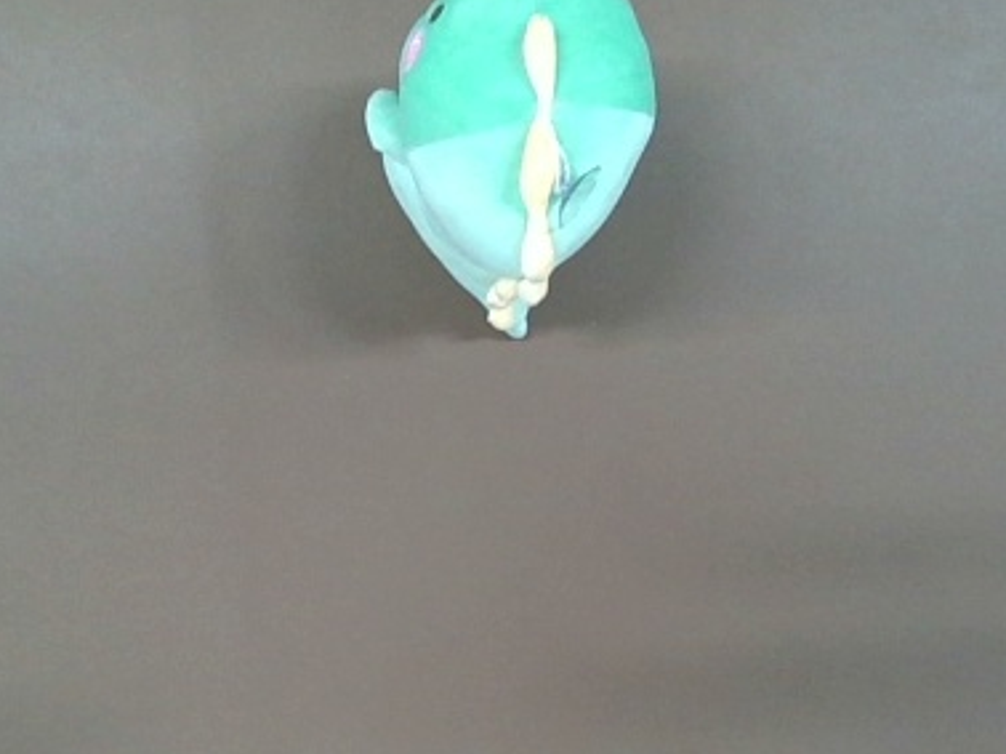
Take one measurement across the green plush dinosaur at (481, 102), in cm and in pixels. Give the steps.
Real size ≈ 10.6 cm
Opposite edges: (402, 46), (619, 200)
Size in the image = √((619 − 402)² + (200 − 46)²) = 266 px
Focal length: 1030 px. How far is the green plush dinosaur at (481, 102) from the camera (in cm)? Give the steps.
Distance from the camera = focal length × real size ÷ size in the image = 1030 × 10.6 ÷ 266 = 41.0 cm
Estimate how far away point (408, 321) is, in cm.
57.6
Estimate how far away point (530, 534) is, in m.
0.600
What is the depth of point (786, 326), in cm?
57.3
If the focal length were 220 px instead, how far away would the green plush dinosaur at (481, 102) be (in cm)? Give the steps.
Distance from the camera = focal length × real size ÷ size in the image = 220 × 10.6 ÷ 266 = 8.8 cm
